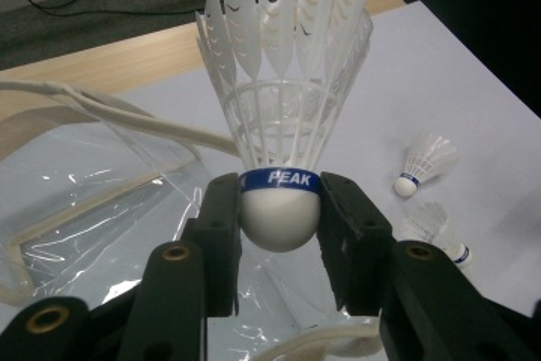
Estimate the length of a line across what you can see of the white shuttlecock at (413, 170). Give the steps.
True size ~ 8.5 cm
Endpoints: (395, 189), (446, 138)
Size in the image = sqrt((446 - 395)**2 + (189 - 138)**2) = 72 px
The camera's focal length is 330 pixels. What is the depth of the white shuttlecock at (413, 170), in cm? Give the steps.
Depth = focal length * true size / size in the image = 330 * 8.5 / 72 = 39.0 cm
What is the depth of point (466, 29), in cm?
60.0
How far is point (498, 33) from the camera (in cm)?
61.5
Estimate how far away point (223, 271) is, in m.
0.076
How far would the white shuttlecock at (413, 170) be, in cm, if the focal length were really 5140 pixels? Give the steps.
Depth = focal length * true size / size in the image = 5140 * 8.5 / 72 = 606.8 cm
